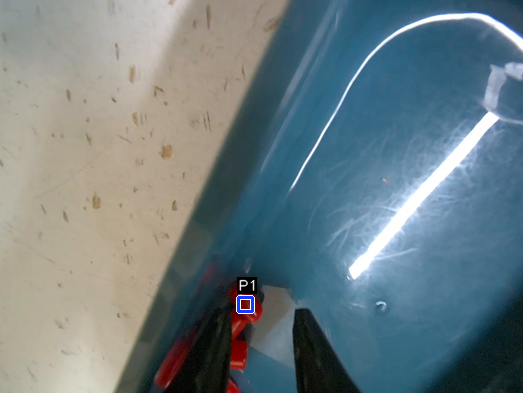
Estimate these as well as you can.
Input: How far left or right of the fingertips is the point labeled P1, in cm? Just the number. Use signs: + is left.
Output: 0.7
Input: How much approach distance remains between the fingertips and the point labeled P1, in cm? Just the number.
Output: 0.7
